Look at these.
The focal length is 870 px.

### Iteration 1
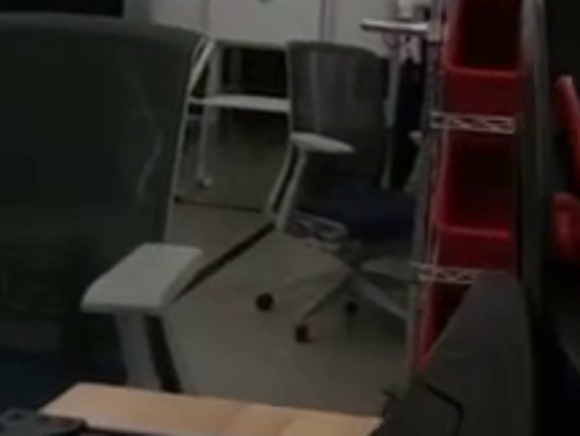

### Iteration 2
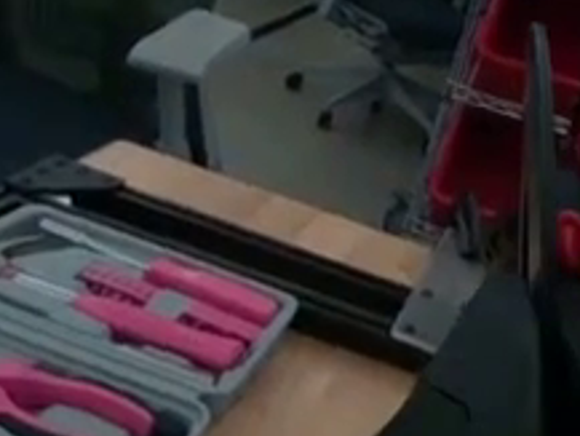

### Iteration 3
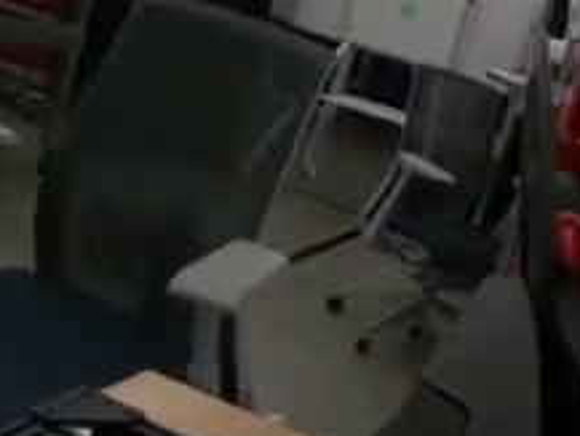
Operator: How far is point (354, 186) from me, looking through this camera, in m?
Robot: 4.66 m.
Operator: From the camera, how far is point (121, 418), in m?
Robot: 0.73 m.
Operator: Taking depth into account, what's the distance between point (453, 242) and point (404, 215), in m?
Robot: 0.22 m.
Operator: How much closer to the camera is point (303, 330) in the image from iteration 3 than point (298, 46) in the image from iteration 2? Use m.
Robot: 0.52 m.
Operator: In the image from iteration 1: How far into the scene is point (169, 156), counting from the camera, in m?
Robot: 1.50 m.
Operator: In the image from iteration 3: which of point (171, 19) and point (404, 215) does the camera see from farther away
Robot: Point (404, 215).
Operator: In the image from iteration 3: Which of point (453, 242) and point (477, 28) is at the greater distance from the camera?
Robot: Point (477, 28).
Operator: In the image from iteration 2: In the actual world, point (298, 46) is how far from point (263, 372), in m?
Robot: 3.22 m.
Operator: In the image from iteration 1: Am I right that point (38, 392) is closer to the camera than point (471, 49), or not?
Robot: Yes.
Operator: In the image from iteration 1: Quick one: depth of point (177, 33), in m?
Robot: 1.52 m.
